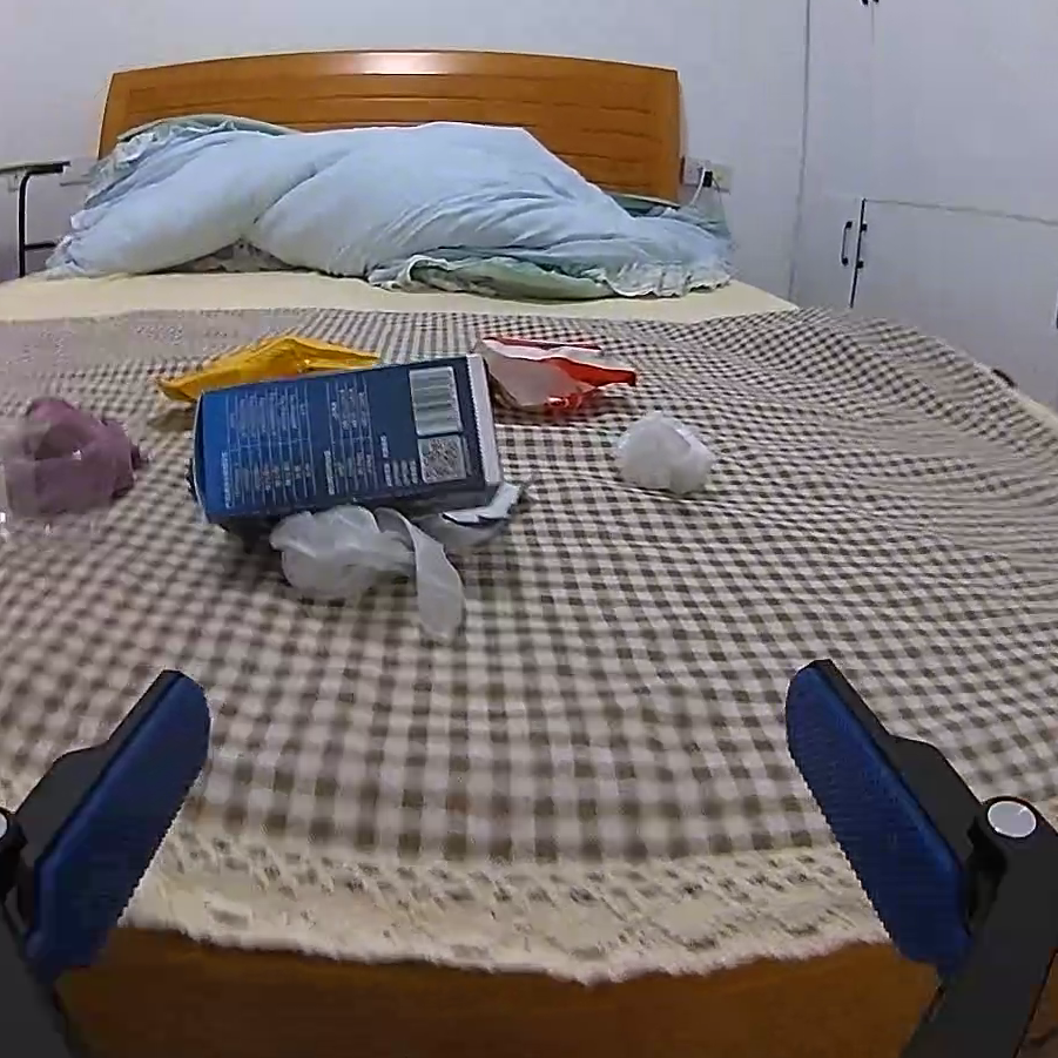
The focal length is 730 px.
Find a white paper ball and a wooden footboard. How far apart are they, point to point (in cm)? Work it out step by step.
White paper ball: at (662, 452), depth: about 42.1 cm
Wooden footboard: at (504, 1037), depth: about 16.0 cm
Offset across the image: about 19.6 cm
Depth offset = 42.1 - 16.0 = 26.1 cm
Total distance = sqrt(offset across the image^2 + depth offset^2) = sqrt(19.6^2 + 26.1^2) = 32.6 cm
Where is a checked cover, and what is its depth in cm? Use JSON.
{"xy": [621, 687], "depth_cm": 24.9}
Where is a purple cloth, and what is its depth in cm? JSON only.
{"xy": [74, 452], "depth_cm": 33.5}
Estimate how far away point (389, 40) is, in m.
1.87
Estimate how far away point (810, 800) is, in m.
0.19
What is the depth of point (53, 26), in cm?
173.6
